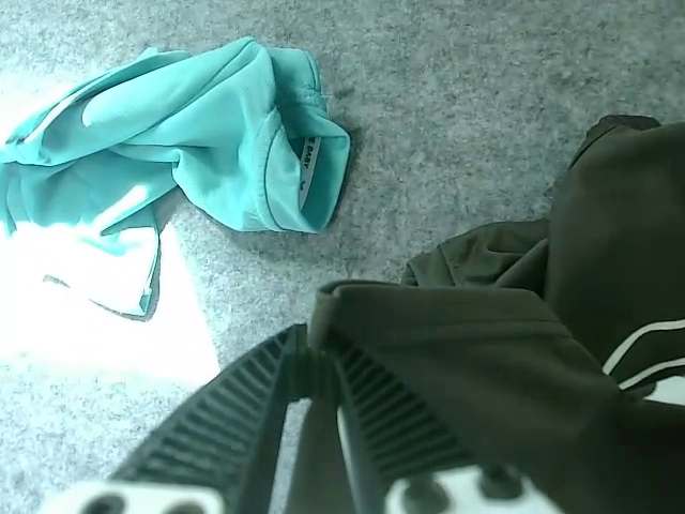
Input: How far is the teal shirt at (194,150) from me, looking through this camera? In cm, please.
Output: about 26.1 cm
Input: When you look at this photo, can you tell me which of the two, the spot at (591,127) or the spot at (17,351), is positioned farther away from the camera that took it?
Output: the spot at (17,351)
Input: Assess if the spot at (140,345) is at a larger distance from the camera than the spot at (459,459). Reply YES or NO.
Output: YES
Input: Tell me the distance from the viewpoint to the spot at (273,277). In cm, please.
Output: about 26.8 cm
Input: How far away does the spot at (604,57) sit from the point where this was shot? In cm, please.
Output: about 25.8 cm
Input: Tell me if the spot at (112,138) is nearer to the camera than 40 cm. Reply YES or NO.
Output: YES
